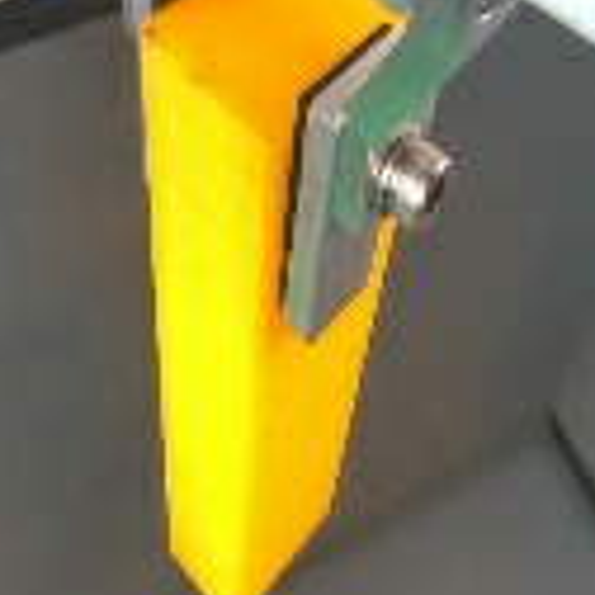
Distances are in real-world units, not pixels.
If I drew a straight line from the spot at pixel 2,266 to the spot at pixel 2,507, how long would it be?

Looks like 7.8 cm.

i need the depth for the spot at pixel 2,266

It's 29.3 cm away.

Of the spot at pixel 554,144 and the spot at pixel 77,77, which is a longer way from the camera?

The spot at pixel 554,144 is more distant.

For this image, determine the depth of the spot at pixel 21,479.

I'd estimate 30.4 cm.

Looking at this photo, what's the depth of the spot at pixel 2,521?

The camera is 30.2 cm from the spot at pixel 2,521.

What's the distance to the spot at pixel 44,35 from the camera position?

I'd say 29.3 cm.

How far is the spot at pixel 2,521 located from the spot at pixel 44,35?

Best guess: 15.4 cm.

